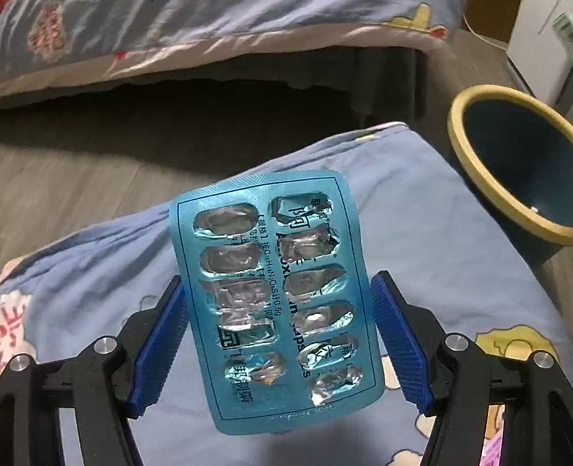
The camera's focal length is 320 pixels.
Would you say the crinkled blue foil blister sheet @ column 275, row 298 is behind the spot at pixel column 465, row 163, depth-wise, from the camera's view? (yes/no) no
How far are the crinkled blue foil blister sheet @ column 275, row 298 and the spot at pixel column 459, row 359 from each other (cm)? ~6.5 centimetres
What's the as-the-crow-flies distance from the spot at pixel column 434, row 160 to the spot at pixel column 393, row 155 (cm)? ~4.8 centimetres
In this picture, how far from the camera is the spot at pixel column 321, row 283 (cm)? ~11.4 centimetres
